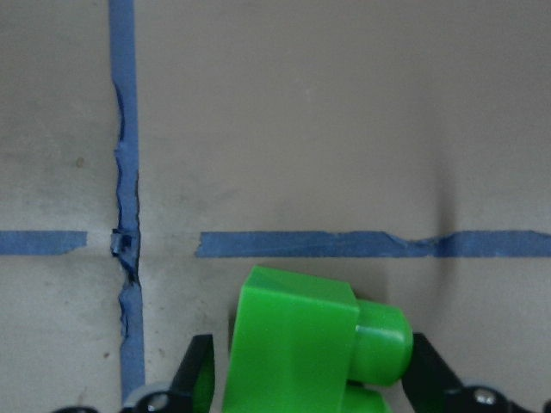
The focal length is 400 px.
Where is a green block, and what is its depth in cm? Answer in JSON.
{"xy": [306, 339], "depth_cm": 12.4}
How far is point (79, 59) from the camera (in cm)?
15.9
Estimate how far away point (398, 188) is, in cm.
15.2
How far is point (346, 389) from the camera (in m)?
0.14
